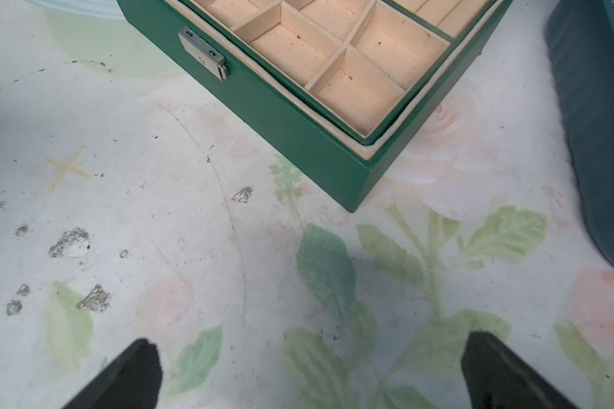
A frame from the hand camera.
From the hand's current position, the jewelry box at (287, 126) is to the left.
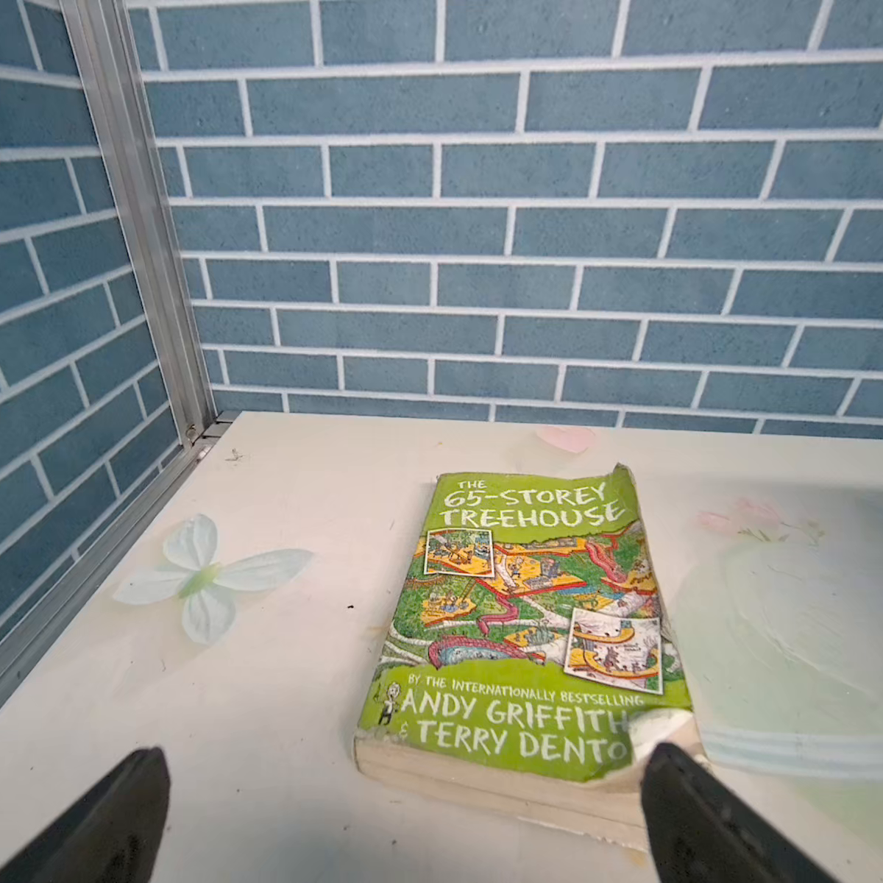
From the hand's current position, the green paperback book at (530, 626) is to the right.
